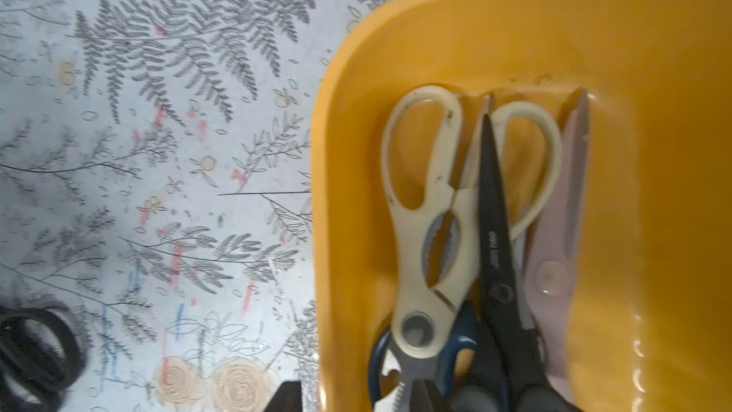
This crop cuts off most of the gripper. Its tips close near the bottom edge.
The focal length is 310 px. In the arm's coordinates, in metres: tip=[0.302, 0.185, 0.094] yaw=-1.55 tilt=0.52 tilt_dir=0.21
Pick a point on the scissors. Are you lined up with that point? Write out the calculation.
Scissors: pixel (25, 369)
Where the gripper would land: (370, 337)
Error right in the picture ≈ -0.209 m
Error up in the picture ≈ -0.030 m
Picture right, in the arm's axes = (cos(yaw), sin(yaw)) = (cos(-1.55), sin(-1.55)) = (0.021, -1.000)
Picture up, in the arm's axes = (-sin(yaw), cos(yaw)) = (1.000, 0.021)
Move = error right · picture right + error up · picture up = -0.209 · (0.021, -1.000) + (-0.030) · (1.000, 0.021) = (-0.034, 0.208) m
Goal = tip + move = (0.302, 0.185) + (-0.034, 0.208) = (0.268, 0.393) m
Length of the move = √((-0.034)² + 0.208²) = 0.211 m
Lined up (within 0.02 m)? 0.211 ≥ 0.02, so no
